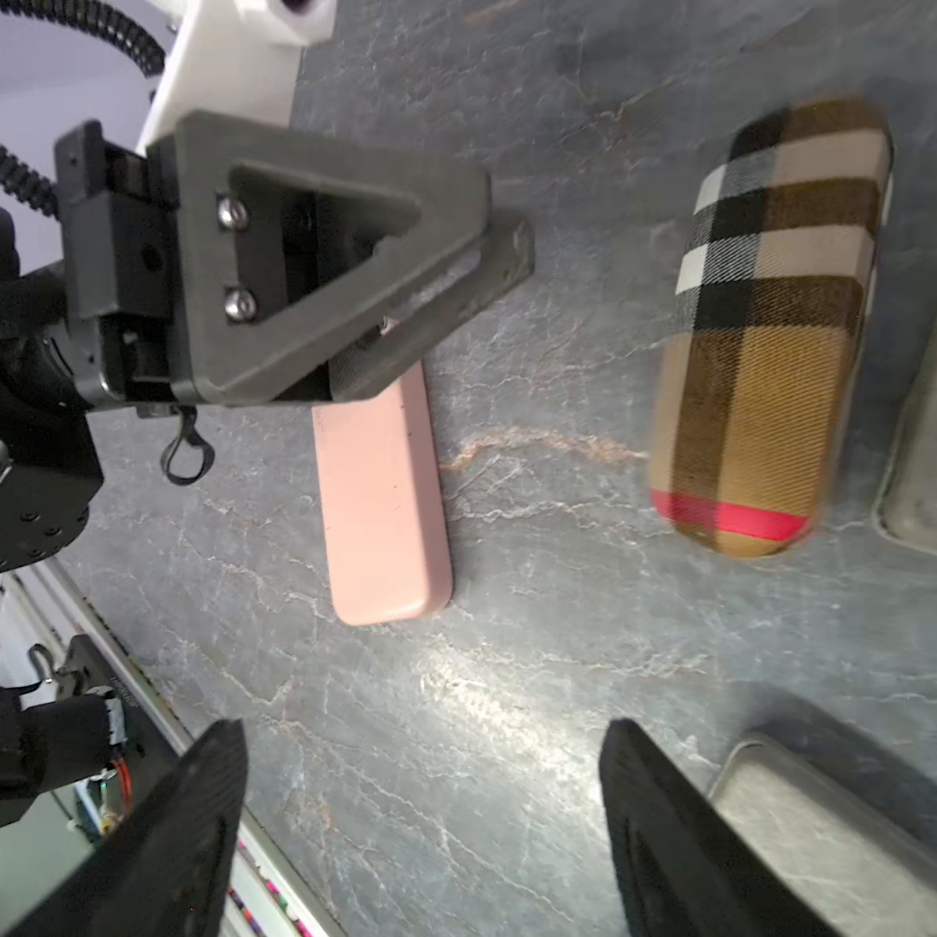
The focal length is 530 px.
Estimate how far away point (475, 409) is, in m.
0.297
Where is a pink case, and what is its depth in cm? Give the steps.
Pixel: (374, 437)
Opposite edges: (322, 503), (440, 488)
Span in the image = √((440 - 322)² + (503 - 488)²) = 119 px
Physical span ≈ 7.1 cm
Depth = focal length × physical span / span in the image = 530 × 7.1 / 119 = 31.6 cm
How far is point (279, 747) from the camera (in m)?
0.354
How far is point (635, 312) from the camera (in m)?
0.253
